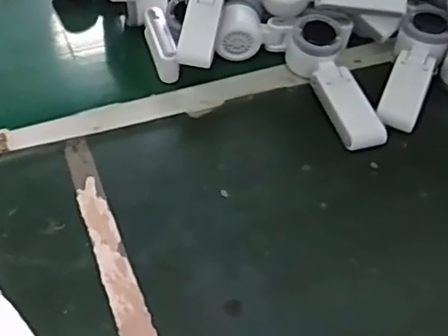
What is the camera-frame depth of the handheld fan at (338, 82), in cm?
67.3
